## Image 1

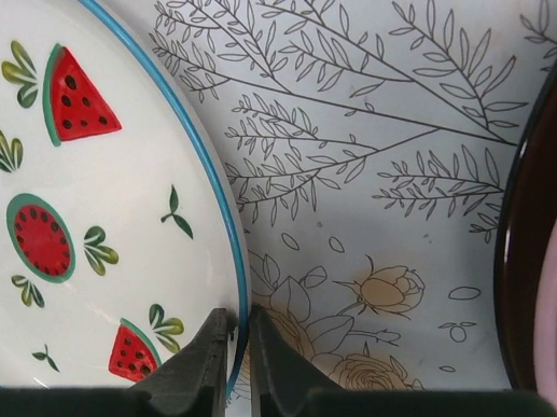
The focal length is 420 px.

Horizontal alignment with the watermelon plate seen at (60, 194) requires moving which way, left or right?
left
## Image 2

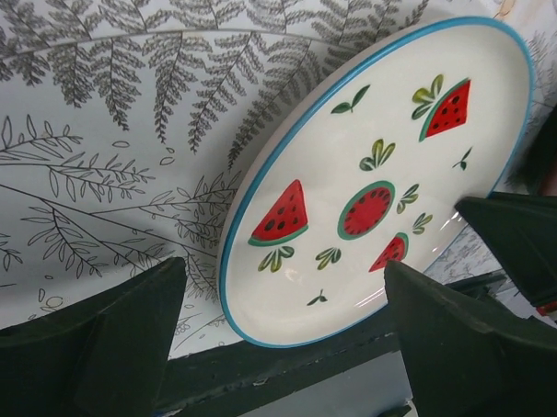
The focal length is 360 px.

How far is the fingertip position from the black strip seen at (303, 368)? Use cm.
22 cm
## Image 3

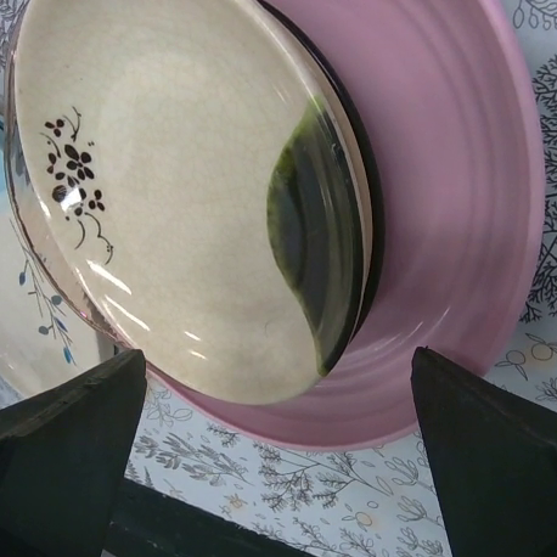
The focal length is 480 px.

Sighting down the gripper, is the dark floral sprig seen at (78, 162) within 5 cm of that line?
no
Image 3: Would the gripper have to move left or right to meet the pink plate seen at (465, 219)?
right
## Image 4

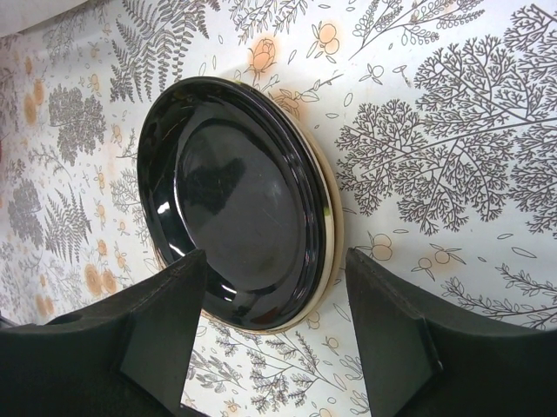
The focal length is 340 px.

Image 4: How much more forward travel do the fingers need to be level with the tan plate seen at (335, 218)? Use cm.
2 cm
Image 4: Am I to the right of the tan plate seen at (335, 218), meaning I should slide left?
no
